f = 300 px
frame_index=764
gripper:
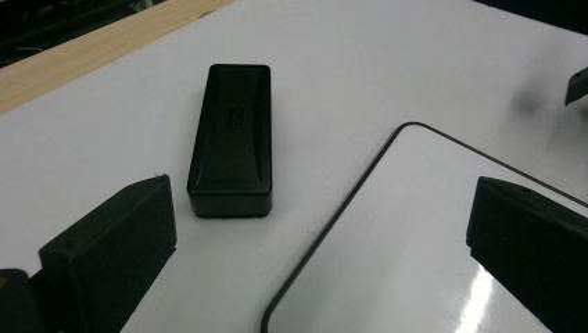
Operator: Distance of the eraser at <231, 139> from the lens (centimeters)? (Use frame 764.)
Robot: 19.6 cm.
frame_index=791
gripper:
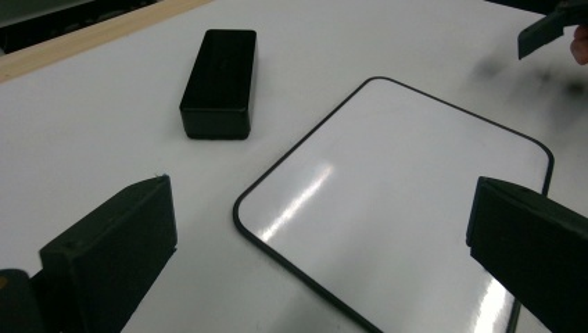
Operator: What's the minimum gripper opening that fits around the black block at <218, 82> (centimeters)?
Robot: 4.9 cm.
